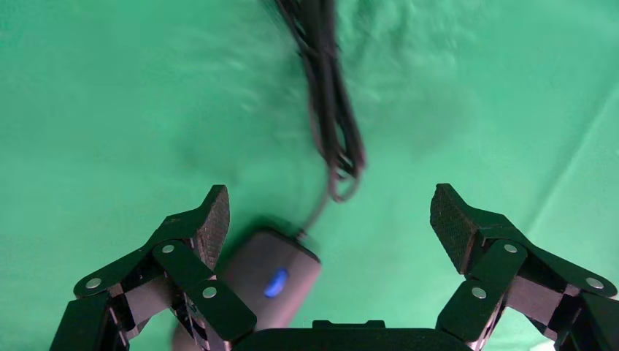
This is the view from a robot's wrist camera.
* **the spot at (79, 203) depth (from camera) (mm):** 154
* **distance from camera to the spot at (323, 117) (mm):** 158
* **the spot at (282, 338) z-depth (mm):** 66
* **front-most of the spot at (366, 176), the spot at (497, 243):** spot at (497, 243)
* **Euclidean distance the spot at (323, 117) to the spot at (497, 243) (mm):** 94
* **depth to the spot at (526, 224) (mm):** 225
